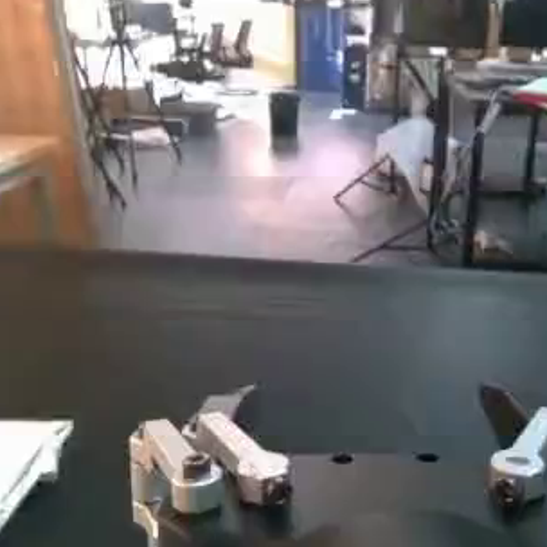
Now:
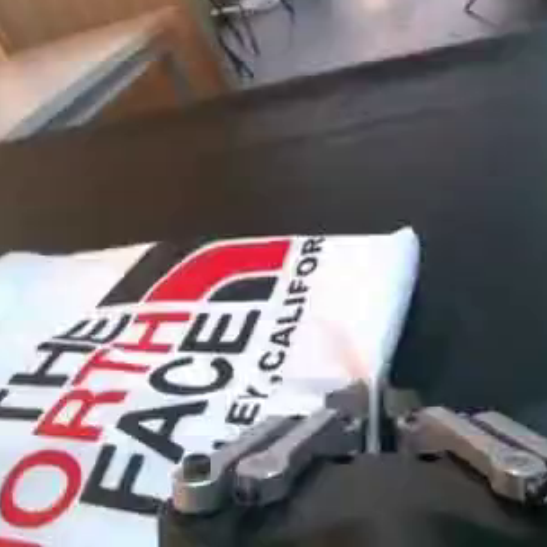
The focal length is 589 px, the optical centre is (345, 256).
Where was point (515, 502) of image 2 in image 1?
on the gripper
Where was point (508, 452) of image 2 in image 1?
on the gripper
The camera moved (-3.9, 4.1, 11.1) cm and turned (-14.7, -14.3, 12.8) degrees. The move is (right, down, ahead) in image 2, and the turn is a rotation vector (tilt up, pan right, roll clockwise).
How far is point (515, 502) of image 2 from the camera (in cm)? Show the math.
In image 1: it moves with the camera, so can't triangulate
Depth ≈ 12.2 cm
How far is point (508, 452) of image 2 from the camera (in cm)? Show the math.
In image 1: it moves with the camera, so can't triangulate
Depth ≈ 13.0 cm
